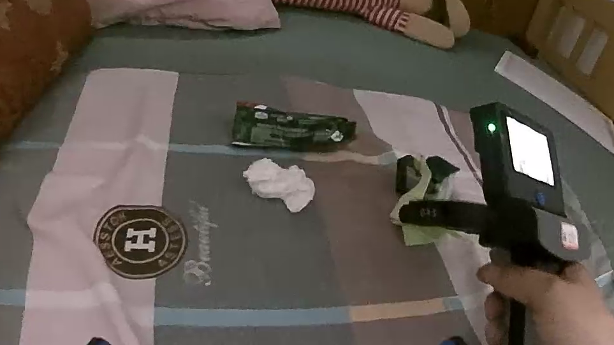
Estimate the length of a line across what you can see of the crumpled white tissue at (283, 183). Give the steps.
Physical size ≈ 7.0 cm
Endpoints: (248, 167), (313, 198)
Size in the image = √((313 - 248)² + (198 - 167)²) = 72 px
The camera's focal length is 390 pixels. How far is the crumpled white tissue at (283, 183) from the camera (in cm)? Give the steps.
Depth = focal length × physical size / size in the image = 390 × 7.0 / 72 = 37.9 cm
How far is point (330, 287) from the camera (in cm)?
33.0
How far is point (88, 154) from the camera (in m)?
0.38
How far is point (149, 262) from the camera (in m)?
0.31
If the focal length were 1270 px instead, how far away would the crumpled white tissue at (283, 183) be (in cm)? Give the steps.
Depth = focal length × physical size / size in the image = 1270 × 7.0 / 72 = 123.5 cm
